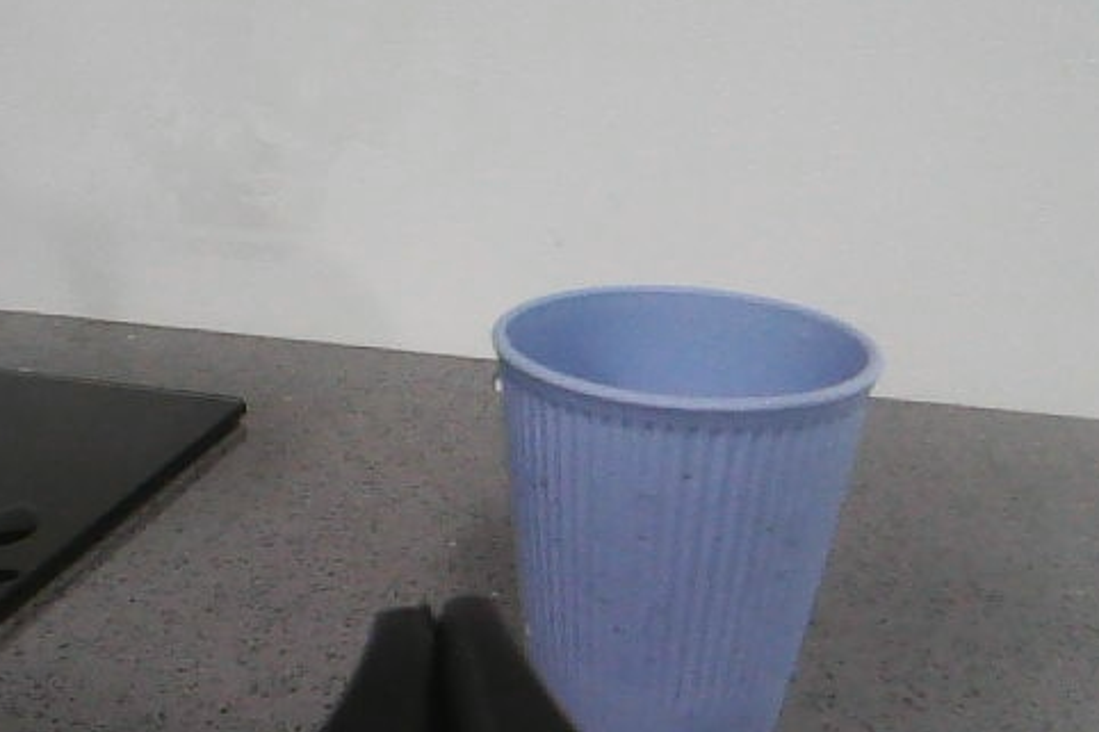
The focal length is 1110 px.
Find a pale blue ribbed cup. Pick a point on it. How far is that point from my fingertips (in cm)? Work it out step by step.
Where the fingertips would meet: pixel (453, 685), depth: about 11.7 cm
Pale blue ribbed cup: pixel (682, 418), depth: about 20.8 cm
Forward = object depth - fingertip depth = 20.8 - 11.7 = 9.1 cm
Right of the fingertips: about 4.3 cm
Down from the fingertips: about -2.5 cm
Distance = sqrt(forward^2 + right^2 + down^2) = sqrt(9.1^2 + 4.3^2 + (-2.5)^2) = 10.4 cm
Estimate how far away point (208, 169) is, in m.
0.56
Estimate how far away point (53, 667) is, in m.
0.31
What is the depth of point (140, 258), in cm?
59.0
